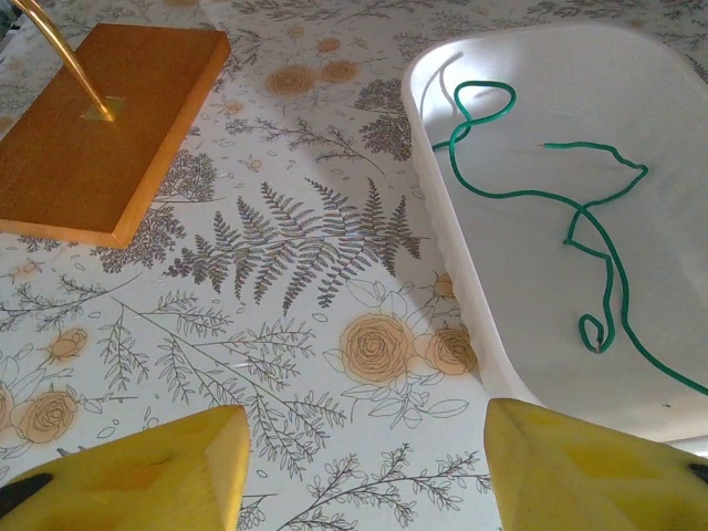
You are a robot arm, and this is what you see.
From the camera's viewpoint, the closer of the white tray @ 443,221 and the wooden board @ 105,127 is the white tray.
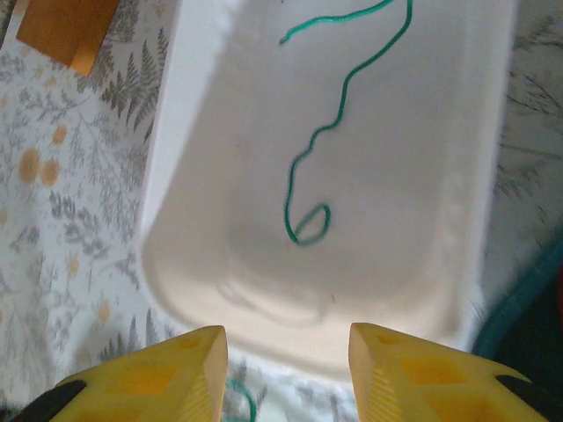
From the camera's viewpoint, the closer of the spot at 145,378 and the spot at 472,92 is the spot at 145,378.
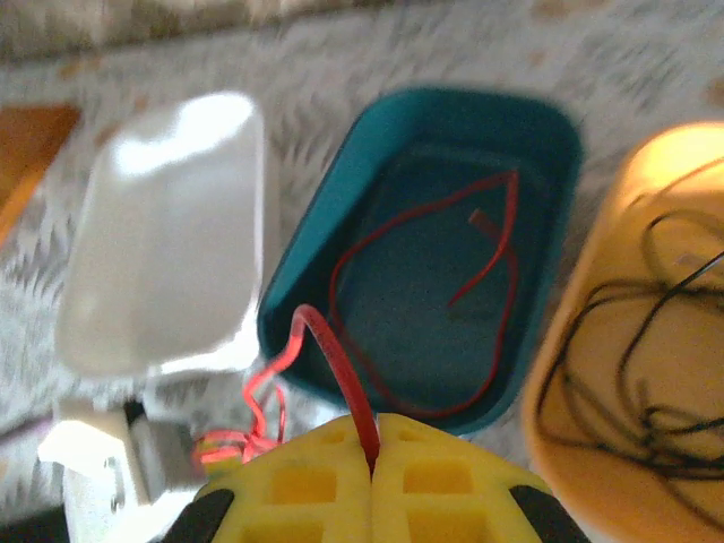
From the camera's viewpoint, the closer of the spot at 28,43 and the yellow bowl @ 668,181 is the yellow bowl @ 668,181.
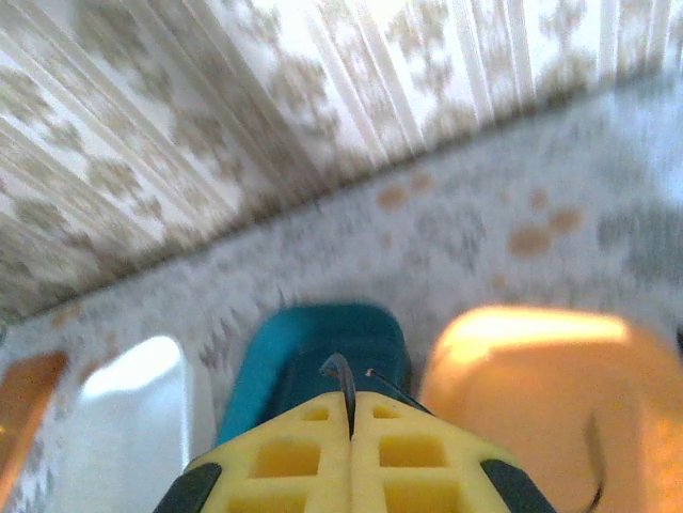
From the camera's viewpoint, the closer of the spot at 462,118 and the spot at 323,308 is the spot at 323,308.
